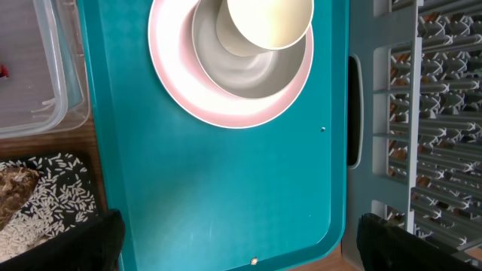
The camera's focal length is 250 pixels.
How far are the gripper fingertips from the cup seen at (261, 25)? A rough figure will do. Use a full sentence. Right now, the cup seen at (261, 25) is 16 centimetres from the gripper tips.
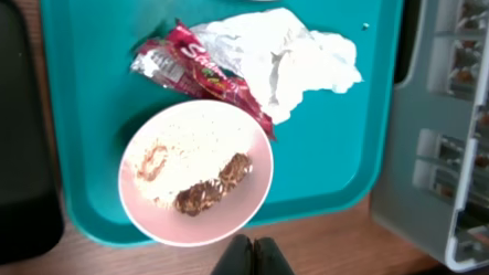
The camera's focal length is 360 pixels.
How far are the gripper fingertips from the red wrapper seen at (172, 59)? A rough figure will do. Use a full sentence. Right now, the red wrapper seen at (172, 59) is 19 centimetres from the gripper tips.
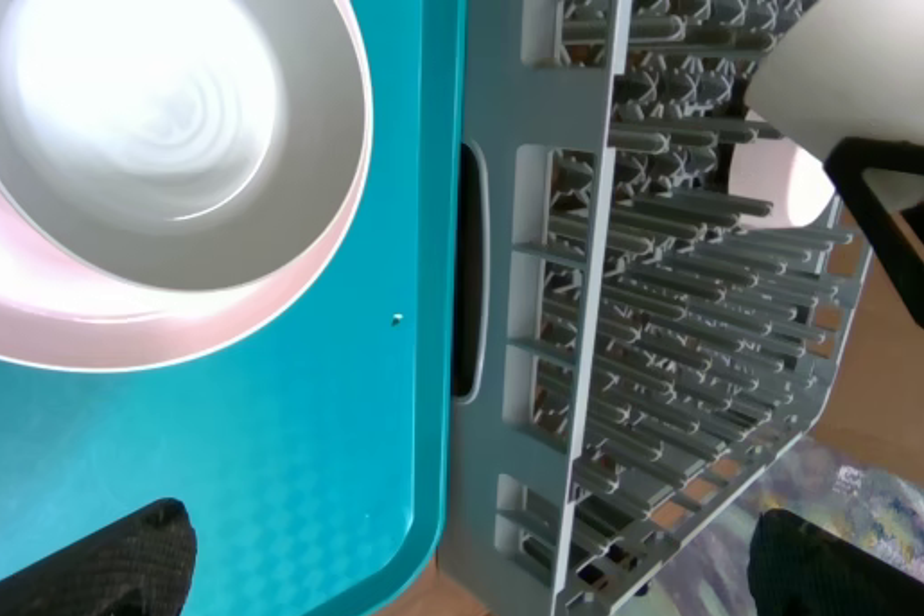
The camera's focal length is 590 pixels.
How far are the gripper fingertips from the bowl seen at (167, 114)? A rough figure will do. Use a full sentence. Right now, the bowl seen at (167, 114) is 20 centimetres from the gripper tips.
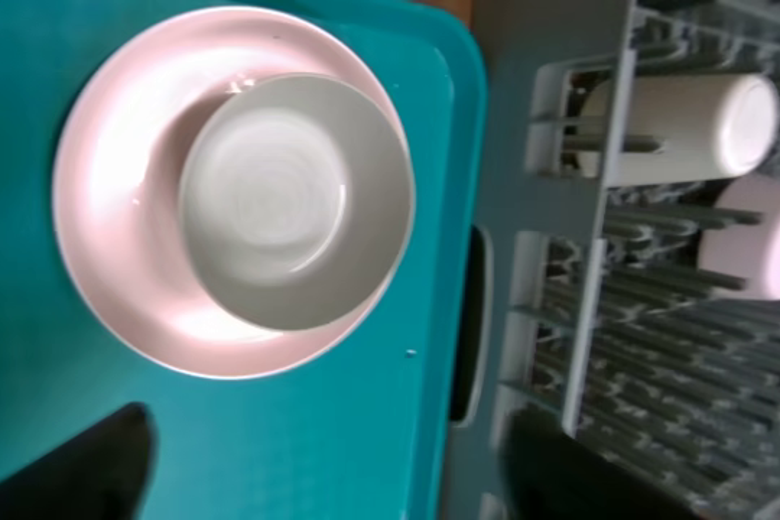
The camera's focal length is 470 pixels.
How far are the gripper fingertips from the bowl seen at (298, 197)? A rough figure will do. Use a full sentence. Right now, the bowl seen at (298, 197) is 18 centimetres from the gripper tips.
